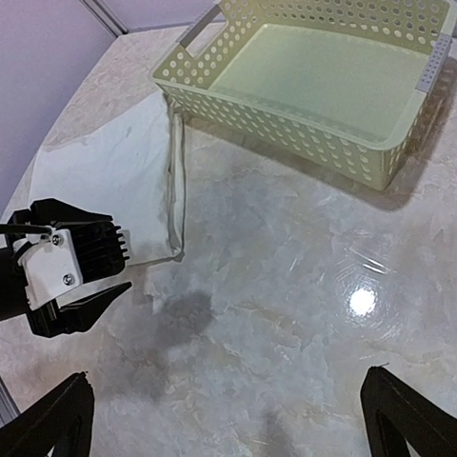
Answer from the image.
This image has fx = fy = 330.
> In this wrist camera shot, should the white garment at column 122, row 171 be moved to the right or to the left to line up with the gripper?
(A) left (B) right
B
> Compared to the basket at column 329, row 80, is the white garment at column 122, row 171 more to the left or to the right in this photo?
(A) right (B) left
B
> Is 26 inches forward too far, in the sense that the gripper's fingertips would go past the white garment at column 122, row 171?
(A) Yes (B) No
A
